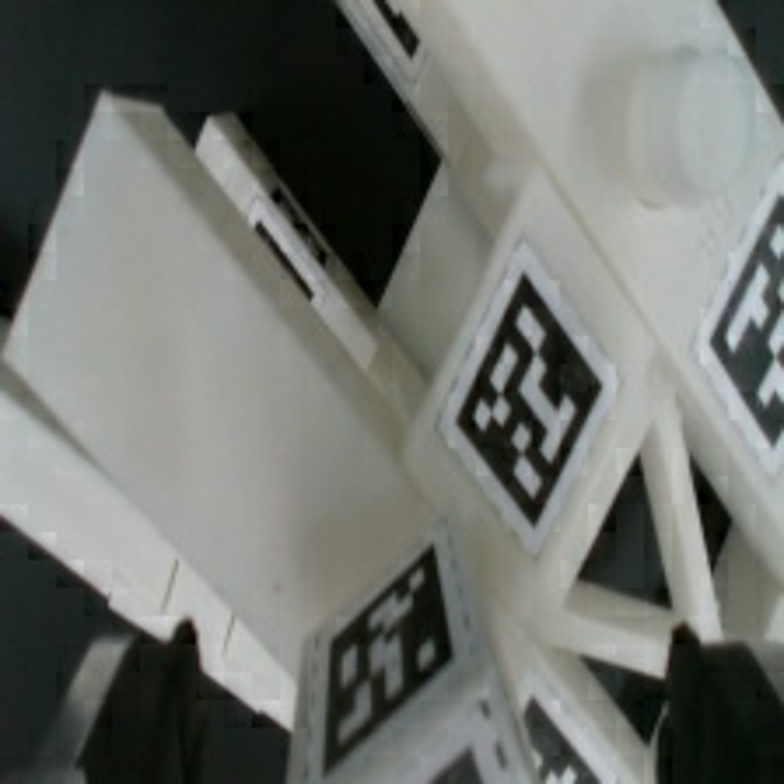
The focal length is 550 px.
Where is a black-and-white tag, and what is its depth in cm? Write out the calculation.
Pixel: (533, 390)
Endpoints: (462, 365), (594, 430)
Apparent size = sqrt((594 - 462)^2 + (430 - 365)^2) = 147 px
True size: about 2.8 cm
Distance = focal length * true size / apparent size = 550 * 2.8 / 147 = 10.5 cm
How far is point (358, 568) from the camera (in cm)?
10.7
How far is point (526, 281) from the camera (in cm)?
10.5
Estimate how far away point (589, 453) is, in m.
0.111
